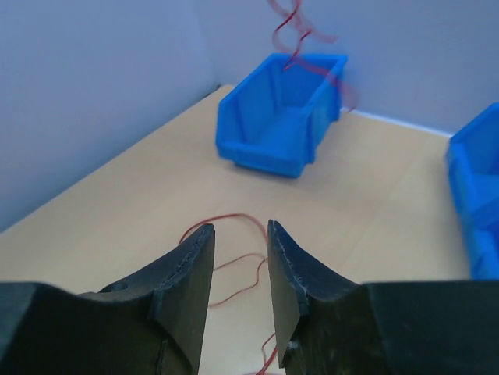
Taken left-right from the claw, the divided blue bin at <472, 156> is located 31.3 centimeters right.
Along the gripper's pointing direction, the divided blue bin at <472, 156> lies ahead of the fingertips by 22.4 centimeters.
